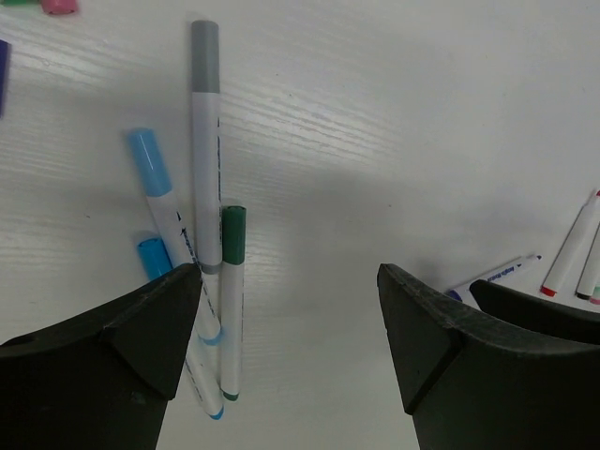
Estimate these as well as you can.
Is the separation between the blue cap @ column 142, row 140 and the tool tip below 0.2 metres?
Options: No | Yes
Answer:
Yes
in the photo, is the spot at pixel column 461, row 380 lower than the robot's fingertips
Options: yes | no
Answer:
yes
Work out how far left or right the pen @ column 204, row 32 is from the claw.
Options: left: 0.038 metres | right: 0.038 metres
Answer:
left: 0.038 metres
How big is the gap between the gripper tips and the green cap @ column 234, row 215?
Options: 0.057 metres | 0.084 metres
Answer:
0.057 metres
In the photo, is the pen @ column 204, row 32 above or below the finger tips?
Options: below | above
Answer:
above
